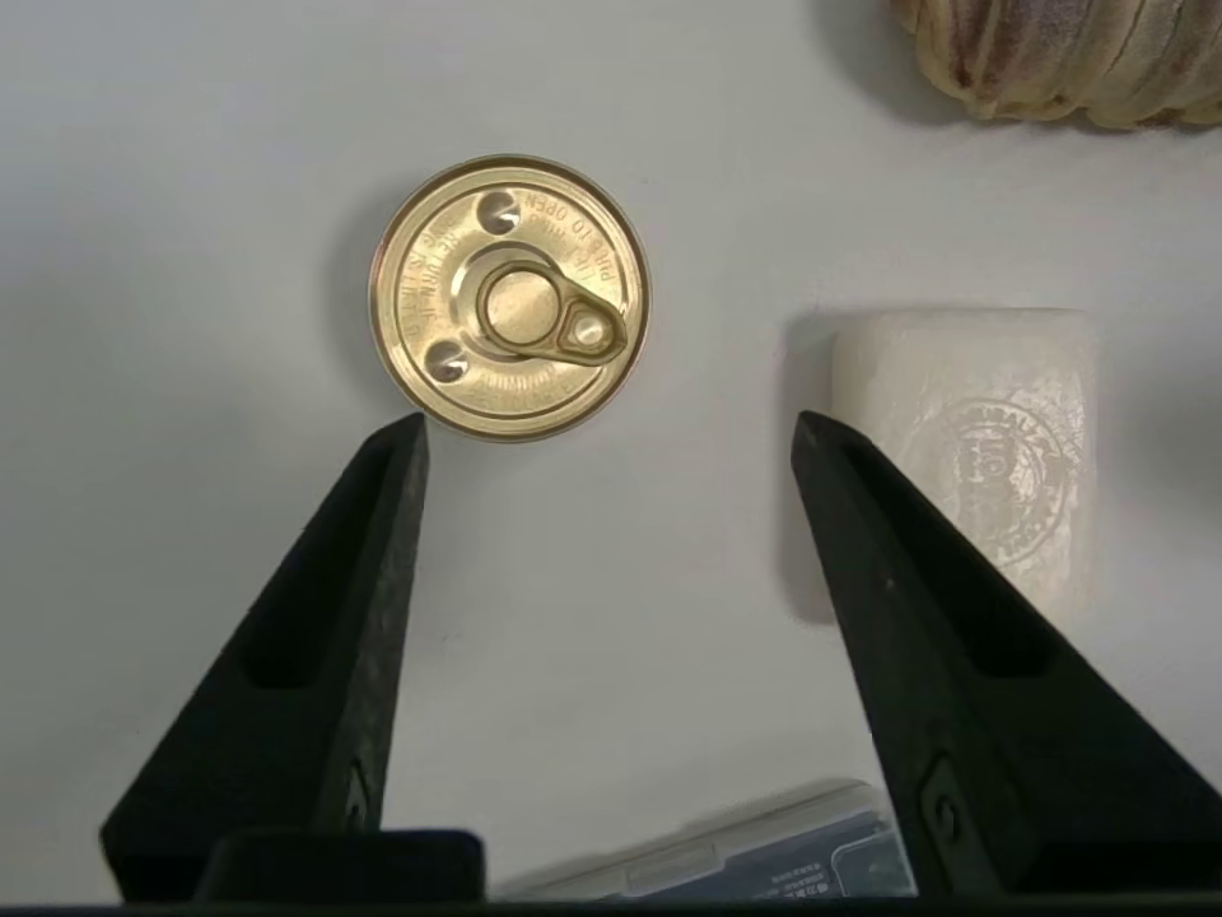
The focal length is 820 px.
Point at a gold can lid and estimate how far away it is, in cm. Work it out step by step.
Location: (509, 271)
Opposite edges: (510, 156), (510, 440)
Apparent size = 440 − 156 = 284 px
True size ≈ 6.6 cm
Distance from the camera = focal length × true size / apparent size = 820 × 6.6 / 284 = 19.1 cm
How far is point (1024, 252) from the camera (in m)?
0.221
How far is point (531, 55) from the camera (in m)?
0.224
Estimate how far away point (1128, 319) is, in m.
0.221
